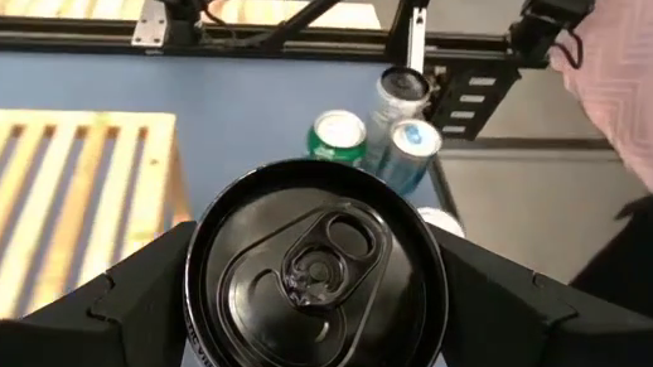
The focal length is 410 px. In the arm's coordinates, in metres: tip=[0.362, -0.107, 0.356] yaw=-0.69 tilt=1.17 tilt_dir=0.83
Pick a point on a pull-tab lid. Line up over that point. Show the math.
Pull-tab lid: at (310, 294)
Going straight down, the gripper lands at: (306, 241)
Offset right in the image ≈ -0.003 m
Offset up in the image ≈ -0.023 m
Image right, in the arm's axes = (cos(yaw), sin(yaw)) = (cos(-0.69), sin(-0.69)) = (0.771, -0.637)
Image up, in the arm's axes = (-sin(yaw), cos(yaw)) = (0.637, 0.771)
Move = offset right · image right + offset up · image up = -0.003 · (0.771, -0.637) + (-0.023) · (0.637, 0.771) = (-0.017, -0.016) m
Target = tip + move = (0.362, -0.107) + (-0.017, -0.016) = (0.345, -0.123) m
Distance to move = √((-0.017)² + (-0.016)²) = 0.023 m
Lined up already (within 0.02 m)? 0.023 ≥ 0.02, so no
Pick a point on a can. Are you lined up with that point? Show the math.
Can: at (335, 139)
Going straight down, the gripper lands at: (306, 241)
Offset right in the image ≈ 0.082 m
Offset up in the image ≈ 0.275 m
Image right, in the arm's axes = (cos(yaw), sin(yaw)) = (cos(-0.69), sin(-0.69)) = (0.771, -0.637)
Image up, in the arm's axes = (-sin(yaw), cos(yaw)) = (0.637, 0.771)
Move = offset right · image right + offset up · image up = 0.082 · (0.771, -0.637) + 0.275 · (0.637, 0.771) = (0.238, 0.160) m
Target = tip + move = (0.362, -0.107) + (0.238, 0.160) = (0.600, 0.053) m
Distance to move = √(0.238² + 0.160²) = 0.287 m
Lined up (within 0.02 m)? 0.287 ≥ 0.02, so no
